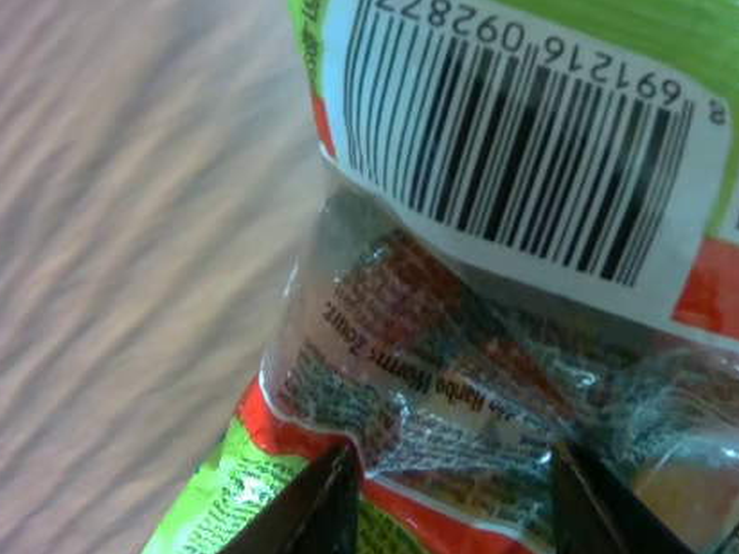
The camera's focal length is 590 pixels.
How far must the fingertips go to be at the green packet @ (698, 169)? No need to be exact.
About 60 mm.

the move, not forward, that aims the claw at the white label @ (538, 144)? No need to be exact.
12 mm right, then 52 mm up.

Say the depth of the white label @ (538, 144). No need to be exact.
About 81 mm.

